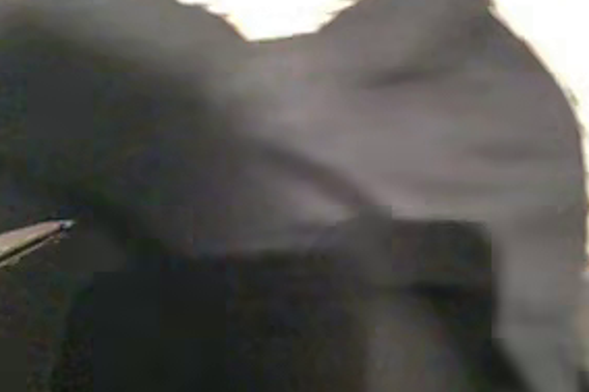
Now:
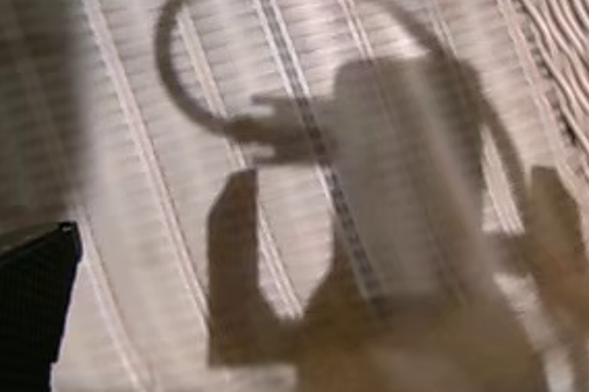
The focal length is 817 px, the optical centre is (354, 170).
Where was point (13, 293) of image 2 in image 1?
on the gripper
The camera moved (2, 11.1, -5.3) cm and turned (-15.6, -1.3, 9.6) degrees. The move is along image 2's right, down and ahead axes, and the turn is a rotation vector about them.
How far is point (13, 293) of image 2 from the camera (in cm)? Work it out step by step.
Match in image 1: it moves with the camera, so can't triangulate
Depth: about 9.0 cm
